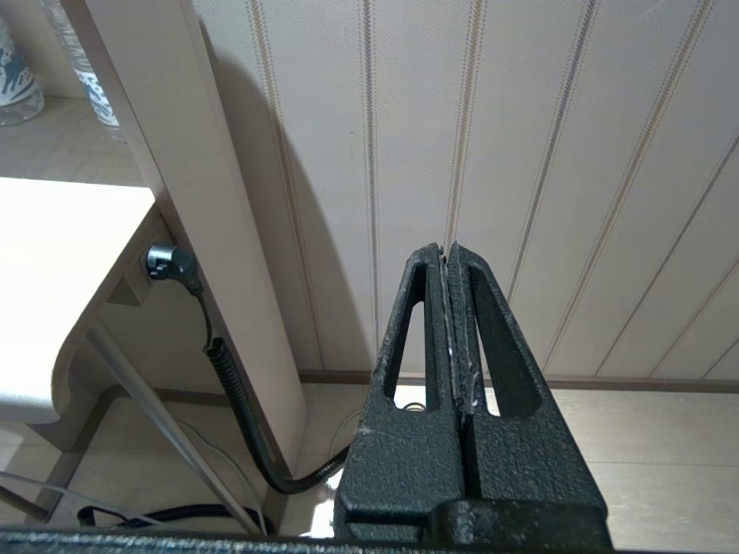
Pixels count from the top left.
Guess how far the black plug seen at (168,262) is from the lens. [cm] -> 46.8 cm
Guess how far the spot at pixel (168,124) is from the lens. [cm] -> 46.2 cm
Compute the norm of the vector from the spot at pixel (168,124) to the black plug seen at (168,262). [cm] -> 12.6 cm
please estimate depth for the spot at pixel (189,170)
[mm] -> 504 mm
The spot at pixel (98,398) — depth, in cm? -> 117.3 cm
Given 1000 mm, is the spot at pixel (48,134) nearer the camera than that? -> Yep
